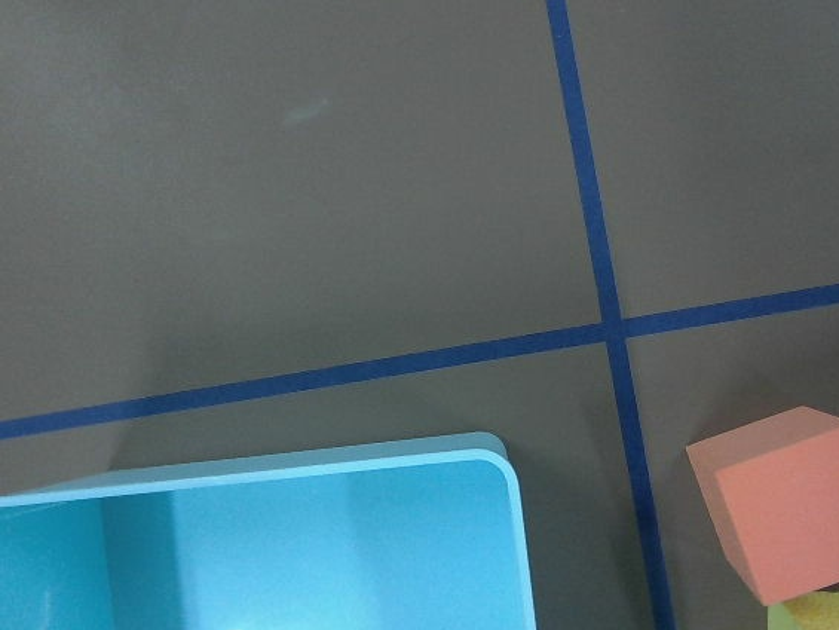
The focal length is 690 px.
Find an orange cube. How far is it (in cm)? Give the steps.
Pixel: (793, 498)
Endpoints: (764, 419), (826, 586)
Size in pixels = √((826 - 764)² + (586 - 419)²) = 178 px
Physical size ≈ 8.0 cm
Depth = focal length · physical size / size in pixels = 690 · 8.0 / 178 = 31.0 cm
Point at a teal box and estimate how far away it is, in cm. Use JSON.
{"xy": [377, 549], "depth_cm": 36.4}
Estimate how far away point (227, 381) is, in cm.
37.5
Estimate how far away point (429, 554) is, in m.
0.36
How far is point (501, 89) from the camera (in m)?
0.37
